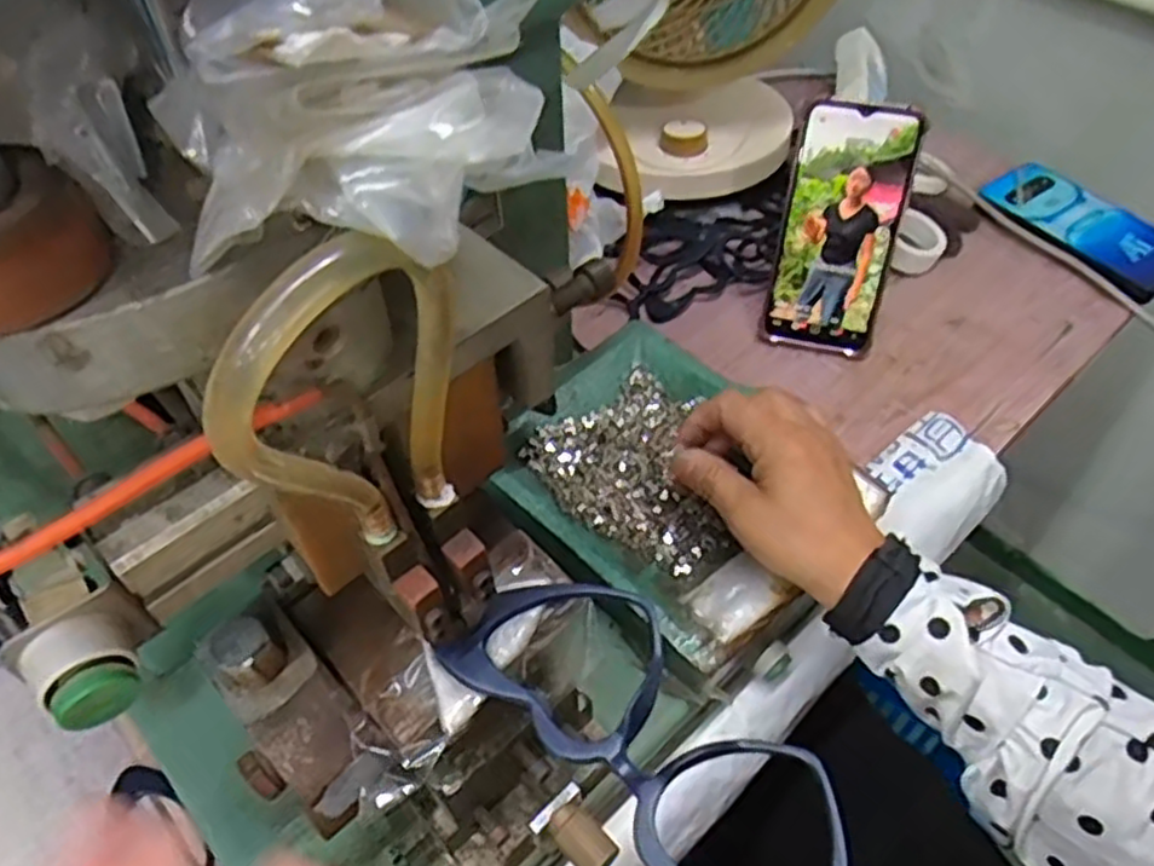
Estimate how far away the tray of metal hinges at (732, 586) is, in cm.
46.4
